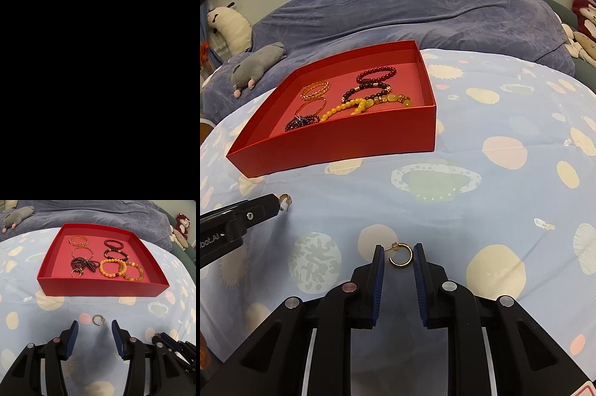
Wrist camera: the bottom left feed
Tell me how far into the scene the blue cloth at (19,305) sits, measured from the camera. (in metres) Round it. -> 0.13 m
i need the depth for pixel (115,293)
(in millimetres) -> 162 mm
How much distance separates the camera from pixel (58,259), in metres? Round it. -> 0.19 m
